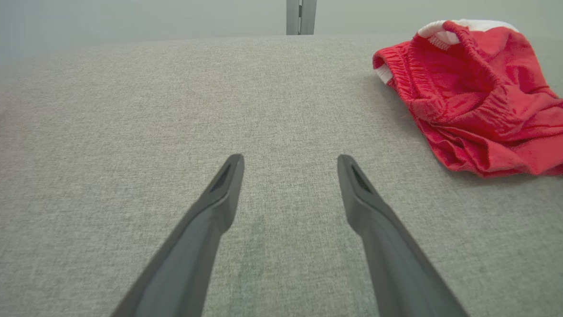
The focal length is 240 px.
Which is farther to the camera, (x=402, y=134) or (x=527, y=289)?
(x=402, y=134)

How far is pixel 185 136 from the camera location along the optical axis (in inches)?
6.96

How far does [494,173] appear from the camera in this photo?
0.471 ft

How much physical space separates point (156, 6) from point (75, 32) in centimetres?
21.1

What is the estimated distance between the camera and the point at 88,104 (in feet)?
0.671

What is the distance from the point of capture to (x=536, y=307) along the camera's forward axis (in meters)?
0.109

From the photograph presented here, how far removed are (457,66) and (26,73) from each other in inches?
17.47

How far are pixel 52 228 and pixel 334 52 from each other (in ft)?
0.984

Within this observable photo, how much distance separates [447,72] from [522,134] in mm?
64

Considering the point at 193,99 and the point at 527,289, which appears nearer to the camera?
the point at 527,289

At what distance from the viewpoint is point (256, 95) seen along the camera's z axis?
21.1 cm

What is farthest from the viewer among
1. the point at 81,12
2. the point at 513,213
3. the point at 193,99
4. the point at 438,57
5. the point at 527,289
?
the point at 81,12

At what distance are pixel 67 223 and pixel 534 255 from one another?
0.882 ft

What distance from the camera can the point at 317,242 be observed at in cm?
12.8

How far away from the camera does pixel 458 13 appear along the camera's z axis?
2.000ft

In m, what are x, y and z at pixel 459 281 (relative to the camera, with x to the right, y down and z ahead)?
(0.091, 0.063, 0.116)

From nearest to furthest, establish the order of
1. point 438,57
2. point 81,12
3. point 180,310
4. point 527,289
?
point 180,310 → point 527,289 → point 438,57 → point 81,12

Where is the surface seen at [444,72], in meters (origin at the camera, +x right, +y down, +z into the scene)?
(0.124, -0.065, 0.170)

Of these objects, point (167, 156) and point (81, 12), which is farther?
point (81, 12)

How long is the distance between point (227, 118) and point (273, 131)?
0.041 metres

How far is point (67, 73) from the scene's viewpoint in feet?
0.816

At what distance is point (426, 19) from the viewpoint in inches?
24.17

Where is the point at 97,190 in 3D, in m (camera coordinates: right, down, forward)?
(-0.118, 0.021, 0.147)
